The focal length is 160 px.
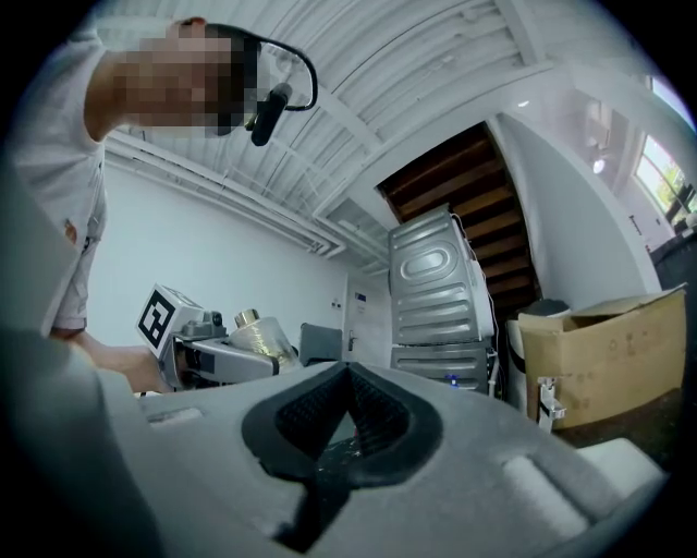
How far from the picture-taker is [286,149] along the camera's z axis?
4.451 feet

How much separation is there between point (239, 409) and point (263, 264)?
217.7 cm

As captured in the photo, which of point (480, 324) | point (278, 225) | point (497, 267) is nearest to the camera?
point (480, 324)

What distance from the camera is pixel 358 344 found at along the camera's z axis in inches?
105.55

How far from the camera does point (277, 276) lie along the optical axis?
203.1 centimetres

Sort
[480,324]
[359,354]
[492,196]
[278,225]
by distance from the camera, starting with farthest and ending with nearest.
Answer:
[359,354]
[278,225]
[492,196]
[480,324]

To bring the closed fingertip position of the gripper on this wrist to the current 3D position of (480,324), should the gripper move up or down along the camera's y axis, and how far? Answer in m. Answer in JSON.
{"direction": "down", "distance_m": 0.168}

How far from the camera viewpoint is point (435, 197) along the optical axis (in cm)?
151.3

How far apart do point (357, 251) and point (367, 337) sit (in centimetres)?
157.3

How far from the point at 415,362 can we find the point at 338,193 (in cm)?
162.5

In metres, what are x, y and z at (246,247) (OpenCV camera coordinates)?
(-1.289, -0.361, 1.834)

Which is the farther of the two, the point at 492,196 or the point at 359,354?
the point at 359,354

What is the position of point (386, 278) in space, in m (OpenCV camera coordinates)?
(0.787, 0.033, 3.579)

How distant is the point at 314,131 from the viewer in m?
1.260

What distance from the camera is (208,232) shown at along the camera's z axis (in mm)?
1543

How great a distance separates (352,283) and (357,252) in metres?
0.596

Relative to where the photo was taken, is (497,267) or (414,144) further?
(497,267)

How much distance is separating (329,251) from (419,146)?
6.078 ft

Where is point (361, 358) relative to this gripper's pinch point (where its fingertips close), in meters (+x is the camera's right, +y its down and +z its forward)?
(0.187, 1.328, 2.526)

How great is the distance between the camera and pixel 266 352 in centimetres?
14.8

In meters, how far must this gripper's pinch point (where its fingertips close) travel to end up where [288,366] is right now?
0.086

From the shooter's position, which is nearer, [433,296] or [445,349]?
[445,349]

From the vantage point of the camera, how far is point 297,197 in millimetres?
2015

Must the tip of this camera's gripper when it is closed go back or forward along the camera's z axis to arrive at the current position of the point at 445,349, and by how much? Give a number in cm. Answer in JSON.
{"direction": "forward", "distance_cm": 58.5}

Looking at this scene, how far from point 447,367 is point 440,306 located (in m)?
0.304

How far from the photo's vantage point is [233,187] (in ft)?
4.744

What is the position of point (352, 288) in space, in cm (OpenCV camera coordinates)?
(3.4, 20.6, 297.1)
